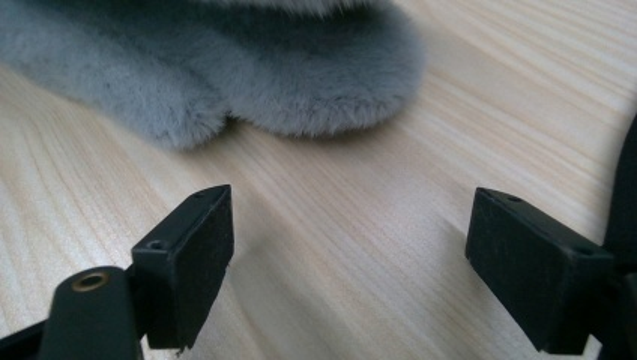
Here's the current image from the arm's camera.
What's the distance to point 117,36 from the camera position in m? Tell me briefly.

0.136 m or so.

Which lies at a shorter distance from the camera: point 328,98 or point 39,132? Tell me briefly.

Point 328,98, I think.

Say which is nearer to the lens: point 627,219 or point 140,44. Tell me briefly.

Point 627,219 is nearer.

